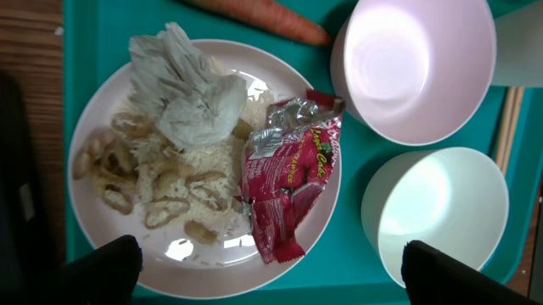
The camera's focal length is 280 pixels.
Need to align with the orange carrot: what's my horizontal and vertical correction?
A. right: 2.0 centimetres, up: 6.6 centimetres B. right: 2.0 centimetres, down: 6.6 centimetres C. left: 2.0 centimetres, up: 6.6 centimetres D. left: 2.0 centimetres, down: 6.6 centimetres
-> A
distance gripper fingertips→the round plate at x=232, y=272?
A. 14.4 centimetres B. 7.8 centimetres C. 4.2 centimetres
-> A
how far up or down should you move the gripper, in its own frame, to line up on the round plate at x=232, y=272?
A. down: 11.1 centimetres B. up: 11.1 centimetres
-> A
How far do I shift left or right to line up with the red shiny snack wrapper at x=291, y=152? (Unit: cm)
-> right: 1.3 centimetres
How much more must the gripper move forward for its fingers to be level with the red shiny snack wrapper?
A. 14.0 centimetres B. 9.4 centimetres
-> B
